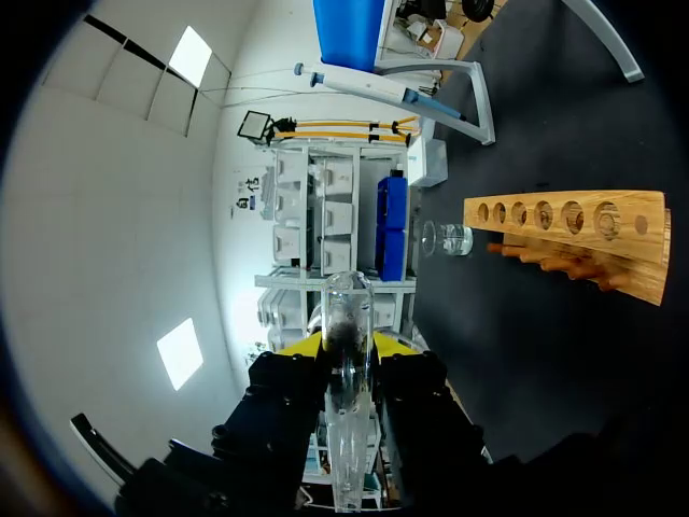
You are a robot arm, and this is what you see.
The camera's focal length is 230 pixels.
How far away from the viewer does the spot at (x=300, y=332) sit? Roughly is fine.
Answer:
From where the picture was taken, the spot at (x=300, y=332) is about 2.1 m away.
Is the spot at (x=346, y=405) nearer to the point the photo was taken from than the spot at (x=312, y=271)?
Answer:
Yes
Is it the spot at (x=343, y=169) or the spot at (x=226, y=329) that's closer to the camera?
Answer:
Checking the spot at (x=343, y=169) against the spot at (x=226, y=329), the one with less depth is the spot at (x=343, y=169).
how far is it the spot at (x=300, y=332) to the spot at (x=343, y=169)
Roughly is fine.
Answer:
As the crow flies, the spot at (x=300, y=332) to the spot at (x=343, y=169) is 1.5 m.
Figure out whether the spot at (x=220, y=135) or the spot at (x=171, y=167) is nearer the camera.
Answer:
Of the spot at (x=171, y=167) and the spot at (x=220, y=135), the lower depth value goes to the spot at (x=171, y=167).
